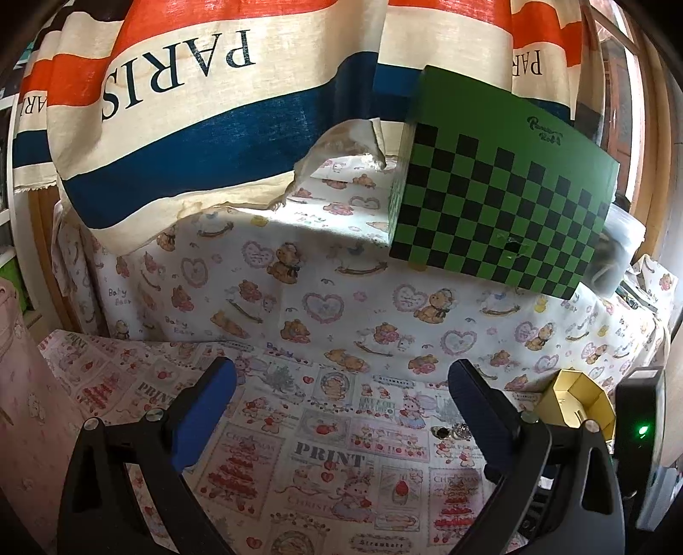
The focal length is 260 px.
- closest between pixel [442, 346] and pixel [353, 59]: pixel [353, 59]
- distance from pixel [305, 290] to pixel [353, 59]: 18.6 centimetres
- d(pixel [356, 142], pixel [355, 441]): 21.8 centimetres
